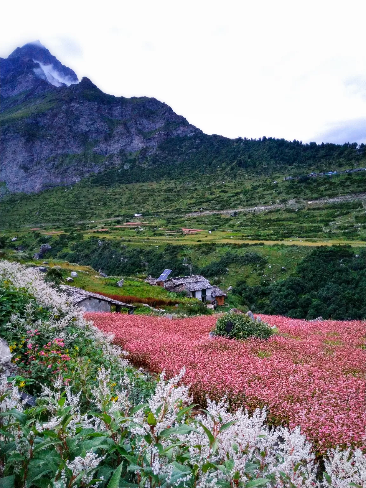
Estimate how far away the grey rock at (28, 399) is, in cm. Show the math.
Endpoints: (20, 398), (35, 398)
Real span ≈ 23.3 cm
Span in pixels = 35 − 20 = 15 px
Focal length ≈ 310 px
Depth = focal length × real span / span in pixels = 310 × 23.3 / 15 = 481.5 cm
